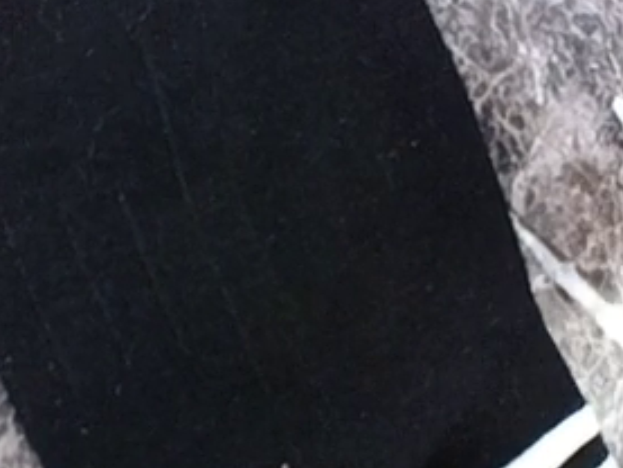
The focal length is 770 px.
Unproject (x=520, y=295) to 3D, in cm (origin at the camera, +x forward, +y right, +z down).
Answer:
(11.2, 3.1, 0.9)

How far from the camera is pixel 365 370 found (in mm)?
103

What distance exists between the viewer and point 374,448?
0.335 ft

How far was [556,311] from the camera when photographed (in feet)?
0.380

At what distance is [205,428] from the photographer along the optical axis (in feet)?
0.319

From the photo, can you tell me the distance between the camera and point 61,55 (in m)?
0.098

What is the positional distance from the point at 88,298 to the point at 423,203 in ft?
0.157

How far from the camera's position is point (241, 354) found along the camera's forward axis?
0.099m

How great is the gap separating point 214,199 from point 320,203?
0.047 ft

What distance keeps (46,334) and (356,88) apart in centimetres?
5.4

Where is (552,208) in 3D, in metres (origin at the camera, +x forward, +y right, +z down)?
(0.118, 0.038, -0.004)

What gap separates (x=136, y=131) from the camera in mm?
99

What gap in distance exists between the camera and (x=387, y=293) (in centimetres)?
10.6

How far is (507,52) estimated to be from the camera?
0.120m

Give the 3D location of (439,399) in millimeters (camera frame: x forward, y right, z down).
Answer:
(106, 18, 23)

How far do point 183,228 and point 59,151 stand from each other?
0.76 inches

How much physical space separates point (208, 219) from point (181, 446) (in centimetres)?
3.0
